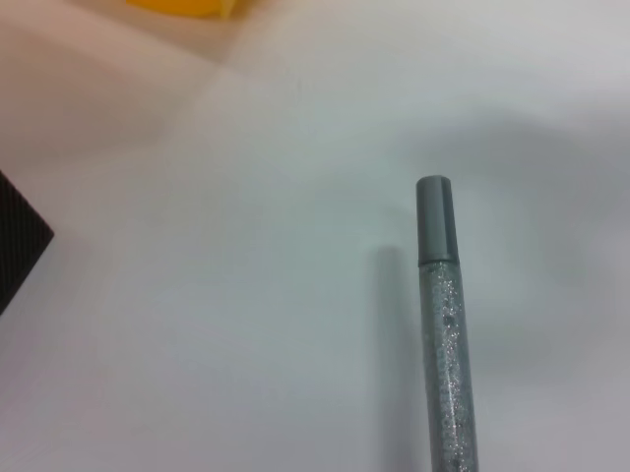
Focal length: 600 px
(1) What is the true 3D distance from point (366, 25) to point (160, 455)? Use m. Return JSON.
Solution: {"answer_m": 0.202}
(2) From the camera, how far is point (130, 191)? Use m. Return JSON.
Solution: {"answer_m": 0.233}
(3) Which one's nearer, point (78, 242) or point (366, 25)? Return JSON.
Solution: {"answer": "point (78, 242)"}
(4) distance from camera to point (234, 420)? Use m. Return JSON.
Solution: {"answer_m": 0.208}
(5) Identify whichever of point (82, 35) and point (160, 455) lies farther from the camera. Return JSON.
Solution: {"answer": "point (82, 35)"}
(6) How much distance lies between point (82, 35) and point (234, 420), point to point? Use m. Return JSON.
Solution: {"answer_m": 0.175}
